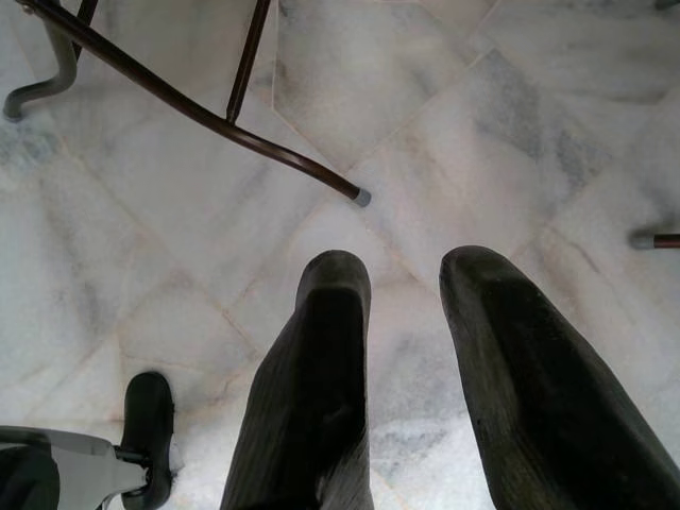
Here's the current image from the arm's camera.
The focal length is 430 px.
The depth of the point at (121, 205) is 697mm.
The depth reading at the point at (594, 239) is 658mm.
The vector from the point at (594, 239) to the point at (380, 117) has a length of 386mm.
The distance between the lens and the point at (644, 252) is 650mm.
